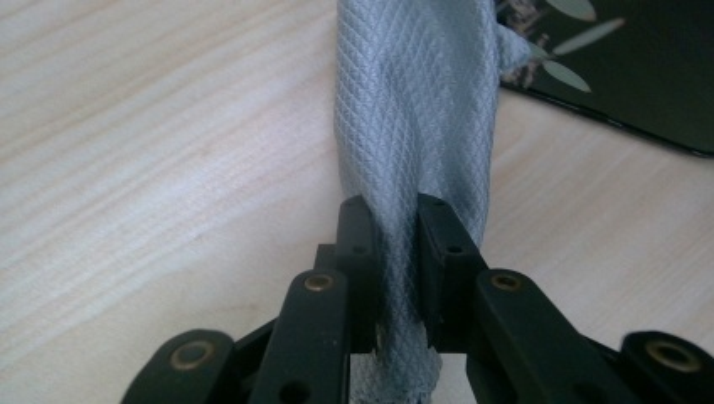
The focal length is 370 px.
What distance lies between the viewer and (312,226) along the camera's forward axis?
0.124 meters

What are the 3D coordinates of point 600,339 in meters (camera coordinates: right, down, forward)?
(0.092, 0.052, 0.137)

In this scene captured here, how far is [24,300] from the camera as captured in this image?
0.364ft

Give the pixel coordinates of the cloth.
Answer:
[413,108]

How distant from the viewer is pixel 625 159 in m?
0.143

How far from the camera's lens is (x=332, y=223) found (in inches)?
4.95

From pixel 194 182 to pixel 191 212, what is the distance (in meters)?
0.010

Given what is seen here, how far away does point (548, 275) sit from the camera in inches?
5.33

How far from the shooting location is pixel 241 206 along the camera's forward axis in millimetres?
122

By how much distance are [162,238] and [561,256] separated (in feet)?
0.463

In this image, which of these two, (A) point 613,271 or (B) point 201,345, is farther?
(A) point 613,271

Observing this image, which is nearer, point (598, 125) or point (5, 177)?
point (5, 177)

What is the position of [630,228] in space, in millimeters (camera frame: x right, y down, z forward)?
(107, 10, 141)

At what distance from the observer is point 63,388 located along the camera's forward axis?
11.1cm

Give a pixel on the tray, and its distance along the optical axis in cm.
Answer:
(640,76), 14.3 cm

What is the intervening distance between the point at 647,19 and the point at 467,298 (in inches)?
5.97

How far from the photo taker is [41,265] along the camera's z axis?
0.368ft

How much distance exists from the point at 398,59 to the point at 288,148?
49 millimetres

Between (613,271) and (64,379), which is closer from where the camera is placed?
(64,379)
